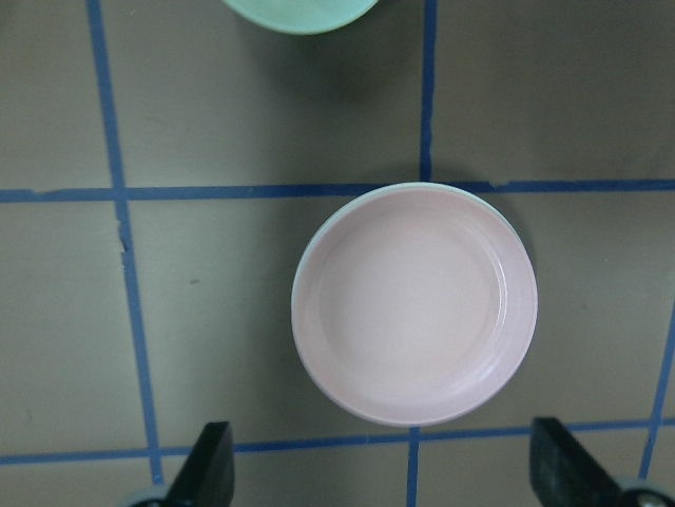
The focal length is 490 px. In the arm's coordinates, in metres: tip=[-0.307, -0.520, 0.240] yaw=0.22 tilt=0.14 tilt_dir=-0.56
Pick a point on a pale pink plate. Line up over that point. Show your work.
Pale pink plate: pixel (413, 305)
Where the gripper would land: (328, 264)
Error right in the picture ≈ 0.074 m
Error up in the picture ≈ -0.042 m
Picture right, in the arm's axes = (cos(yaw), sin(yaw)) = (cos(0.22), sin(0.22)) = (0.976, 0.218)
Picture up, in the arm's axes = (-sin(yaw), cos(yaw)) = (-0.218, 0.976)
Move = error right · picture right + error up · picture up = 0.074 · (0.976, 0.218) + (-0.042) · (-0.218, 0.976) = (0.081, -0.025) m
New position = tip + move = (-0.307, -0.520) + (0.081, -0.025) = (-0.226, -0.545) m
Distance to move = √(0.081² + (-0.025)²) = 0.085 m
Lined up before the move (within 0.02 m)? 0.085 ≥ 0.02, so no
